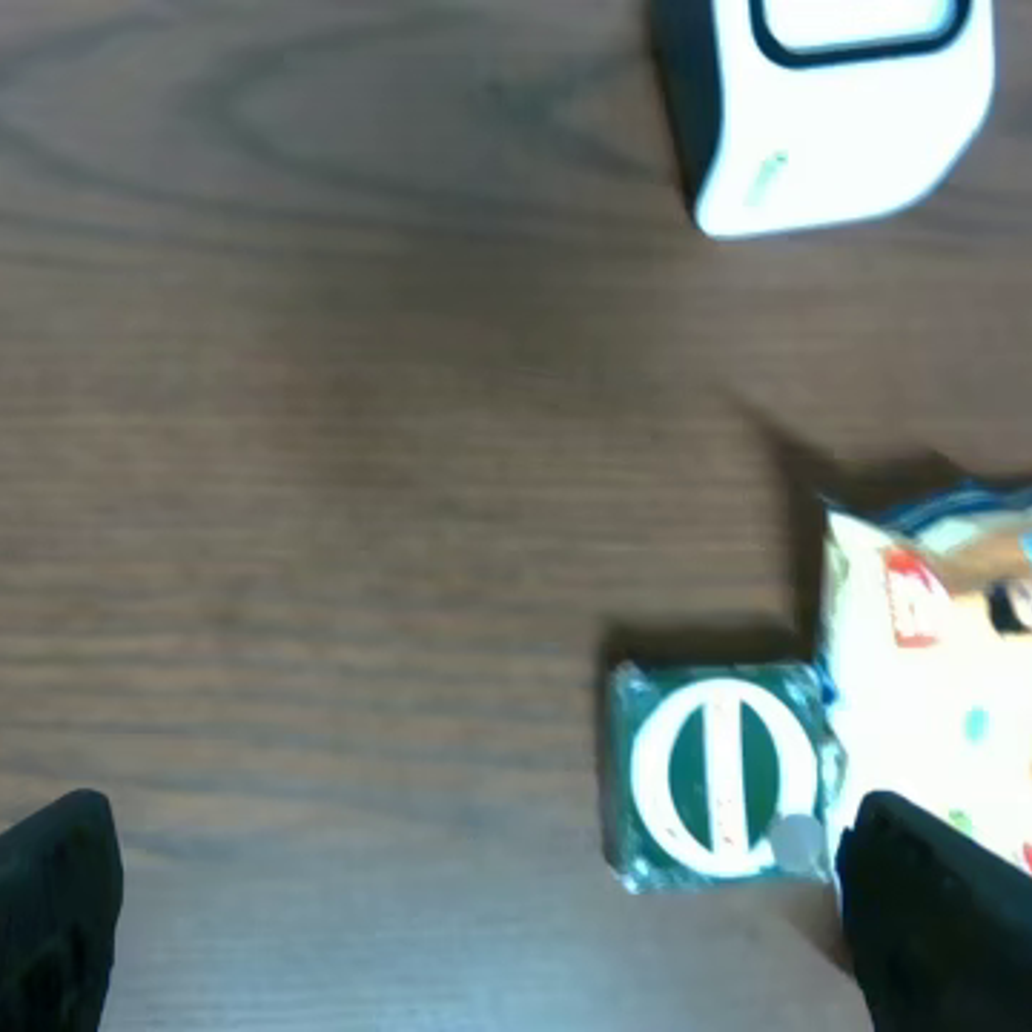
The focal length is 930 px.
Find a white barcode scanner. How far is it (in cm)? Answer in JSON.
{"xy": [827, 90], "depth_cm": 27.2}
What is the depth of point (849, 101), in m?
0.273
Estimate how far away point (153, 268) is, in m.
0.311
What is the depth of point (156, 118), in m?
0.319
